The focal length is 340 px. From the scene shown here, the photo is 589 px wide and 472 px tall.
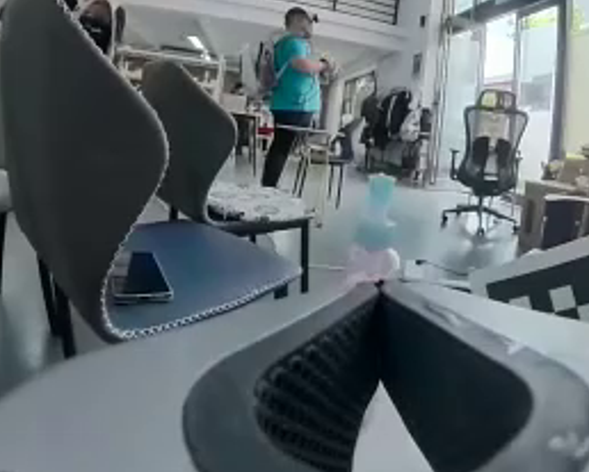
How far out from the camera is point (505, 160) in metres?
2.316

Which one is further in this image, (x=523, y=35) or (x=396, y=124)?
(x=396, y=124)

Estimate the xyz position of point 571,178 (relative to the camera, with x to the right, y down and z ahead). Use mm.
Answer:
(2032, -290, 2045)

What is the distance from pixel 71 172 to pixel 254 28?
598.5 centimetres

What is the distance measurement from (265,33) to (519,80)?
4.347m

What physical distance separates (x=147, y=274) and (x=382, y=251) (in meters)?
0.418

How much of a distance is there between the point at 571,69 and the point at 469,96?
5.481ft

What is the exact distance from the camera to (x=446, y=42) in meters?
3.729

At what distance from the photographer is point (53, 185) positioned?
325 mm

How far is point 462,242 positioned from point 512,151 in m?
0.857

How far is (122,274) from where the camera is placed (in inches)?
20.77

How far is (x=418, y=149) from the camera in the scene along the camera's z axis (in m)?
4.686

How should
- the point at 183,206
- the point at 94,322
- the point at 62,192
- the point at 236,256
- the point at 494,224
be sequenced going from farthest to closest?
the point at 494,224 → the point at 183,206 → the point at 236,256 → the point at 94,322 → the point at 62,192

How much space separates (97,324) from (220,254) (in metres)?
0.326

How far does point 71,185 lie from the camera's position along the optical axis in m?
0.329

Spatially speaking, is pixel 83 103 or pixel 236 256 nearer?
pixel 83 103

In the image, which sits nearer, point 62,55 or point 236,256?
point 62,55

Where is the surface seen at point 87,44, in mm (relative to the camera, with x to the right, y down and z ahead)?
(-210, -166, 286)

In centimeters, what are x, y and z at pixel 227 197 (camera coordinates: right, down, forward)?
(-20.6, -11.2, 107.5)

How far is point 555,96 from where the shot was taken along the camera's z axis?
8.602 ft

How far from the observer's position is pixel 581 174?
195.1 cm

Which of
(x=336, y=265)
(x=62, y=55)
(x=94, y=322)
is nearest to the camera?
(x=62, y=55)

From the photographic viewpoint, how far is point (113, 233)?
1.159 feet
